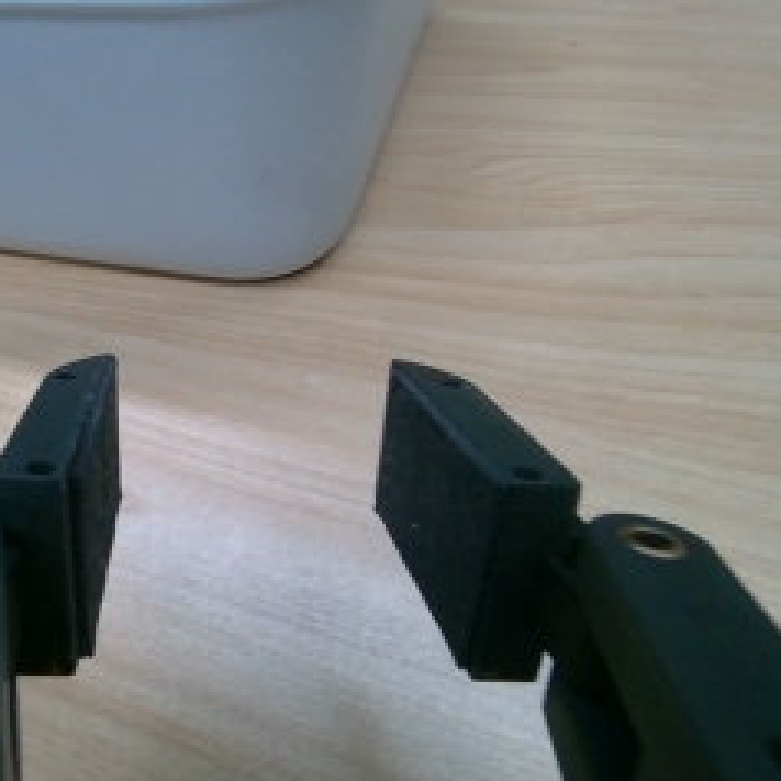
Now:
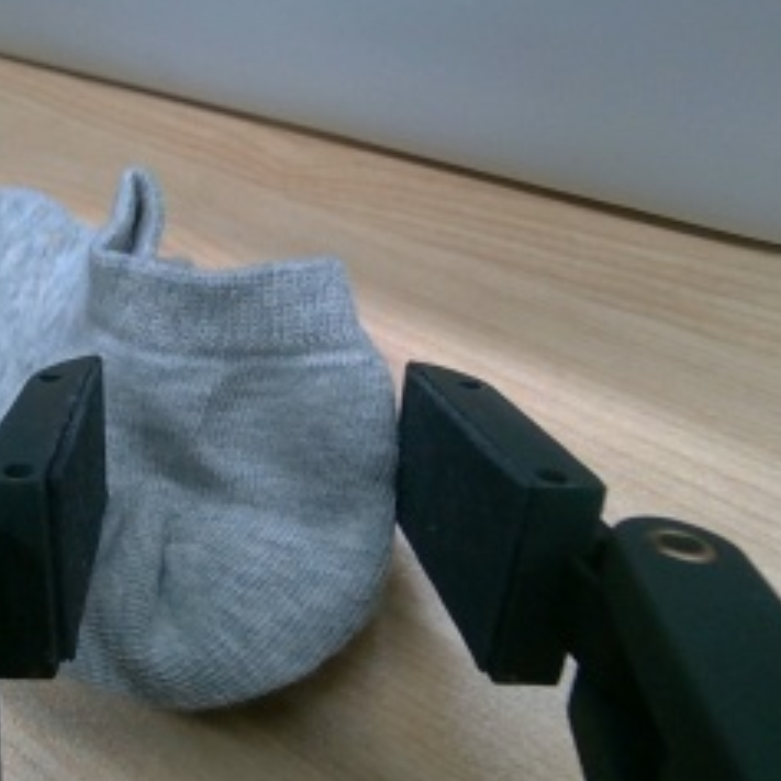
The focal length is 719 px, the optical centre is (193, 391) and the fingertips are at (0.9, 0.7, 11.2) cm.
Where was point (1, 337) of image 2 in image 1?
out of view
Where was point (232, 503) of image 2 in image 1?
out of view
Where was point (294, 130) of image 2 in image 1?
out of view
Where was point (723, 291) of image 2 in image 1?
[187, 313]
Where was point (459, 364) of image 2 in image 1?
[4, 384]
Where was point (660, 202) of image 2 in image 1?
[142, 257]
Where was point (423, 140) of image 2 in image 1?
out of view
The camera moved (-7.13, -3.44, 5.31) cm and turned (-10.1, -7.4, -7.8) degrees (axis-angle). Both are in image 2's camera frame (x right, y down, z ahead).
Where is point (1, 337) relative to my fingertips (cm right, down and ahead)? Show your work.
Match in image 1: out of view, so can't triangulate
Estimated depth ≈ 13.1 cm
Right of the camera = (x − centre x) × depth / focal length = (1 − 193) × 13.1 / 719 = -3.5 cm
Down from the camera = (y − centre y) × depth / focal length = (337 − 391) × 13.1 / 719 = -1.0 cm
From the fingertips = (right, down, depth) − fingertips = (-3.5, -1.0, 13.1) − (0.9, 0.7, 11.2) = (-4.4, -1.7, 1.9) cm
Between the fingers? no
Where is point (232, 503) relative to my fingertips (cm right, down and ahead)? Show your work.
Match in image 1: out of view, so can't triangulate
Estimated depth ≈ 9.3 cm
Right of the camera = (x − centre x) × depth / focal length = (232 − 193) × 9.3 / 719 = 0.5 cm
Down from the camera = (y − centre y) × depth / focal length = (503 − 391) × 9.3 / 719 = 1.4 cm
From the fingertips = (right, down, depth) − fingertips = (0.5, 1.4, 9.3) − (0.9, 0.7, 11.2) = (-0.4, 0.7, -1.9) cm
Between the fingers? yes
